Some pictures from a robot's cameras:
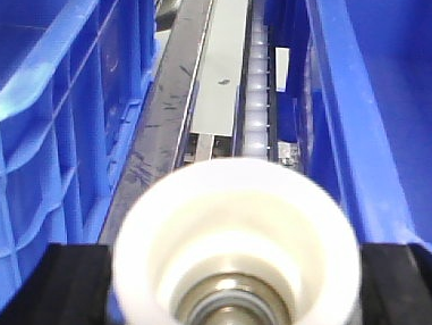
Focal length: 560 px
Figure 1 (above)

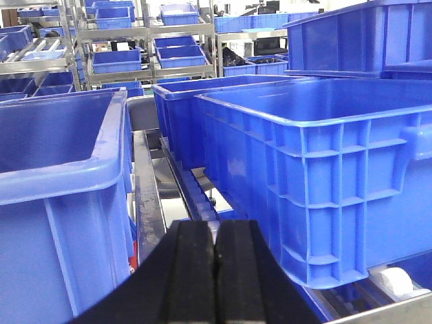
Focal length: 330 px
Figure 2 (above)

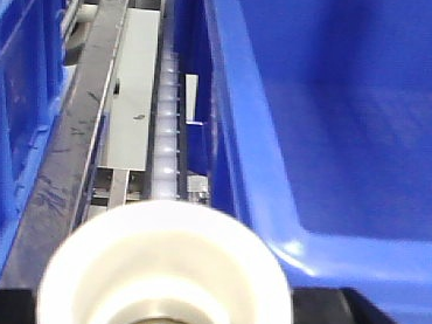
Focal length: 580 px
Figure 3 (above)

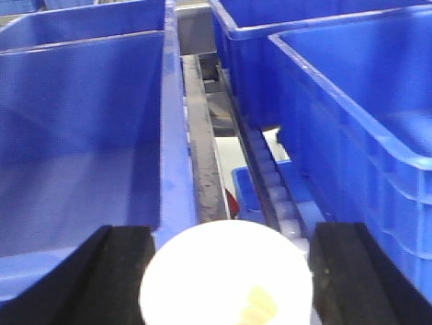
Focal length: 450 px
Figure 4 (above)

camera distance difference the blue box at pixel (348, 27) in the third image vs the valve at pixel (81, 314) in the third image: 52.6 centimeters
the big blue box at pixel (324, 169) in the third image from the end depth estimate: 29.5 centimeters
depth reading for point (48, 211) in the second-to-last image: 40.1 centimeters
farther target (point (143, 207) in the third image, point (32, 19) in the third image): point (32, 19) in the third image
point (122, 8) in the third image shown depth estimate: 77.5 centimeters
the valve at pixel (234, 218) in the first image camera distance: 10.8 centimeters
